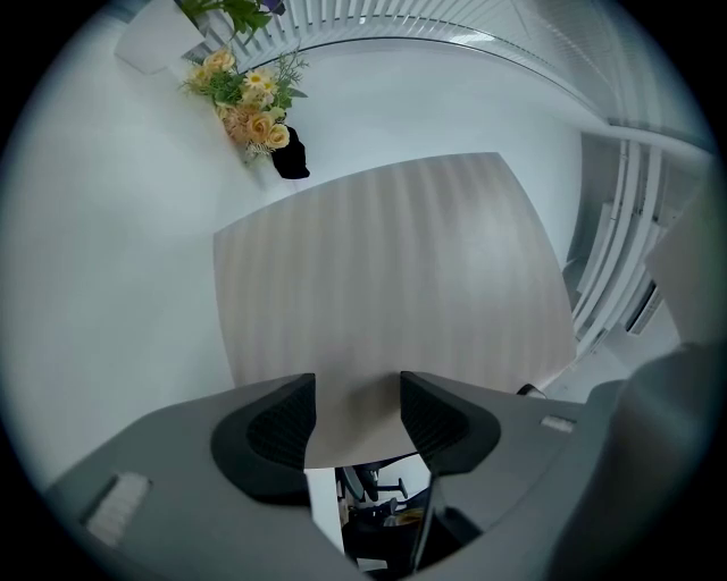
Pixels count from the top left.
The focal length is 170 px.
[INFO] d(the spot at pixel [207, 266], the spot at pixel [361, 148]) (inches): 23
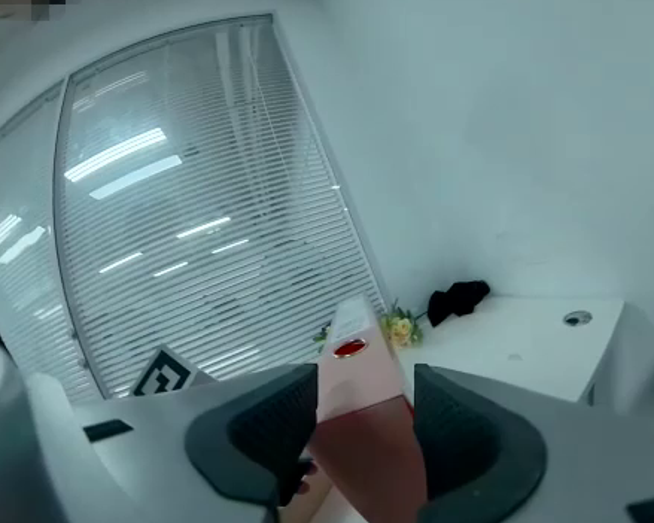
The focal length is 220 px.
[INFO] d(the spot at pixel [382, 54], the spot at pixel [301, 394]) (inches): 41
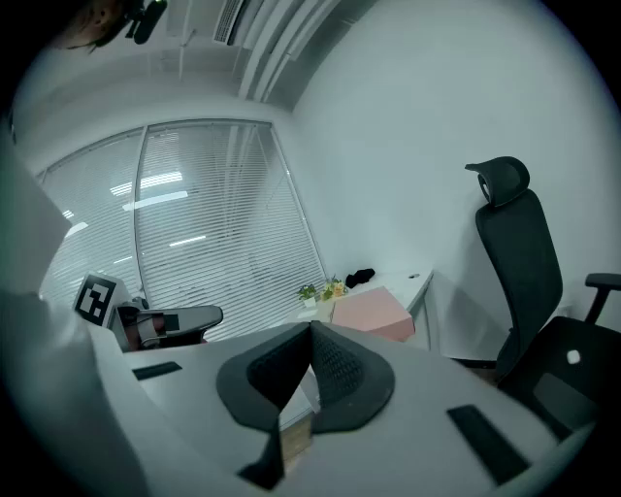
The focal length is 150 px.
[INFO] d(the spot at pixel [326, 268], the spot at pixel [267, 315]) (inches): 20
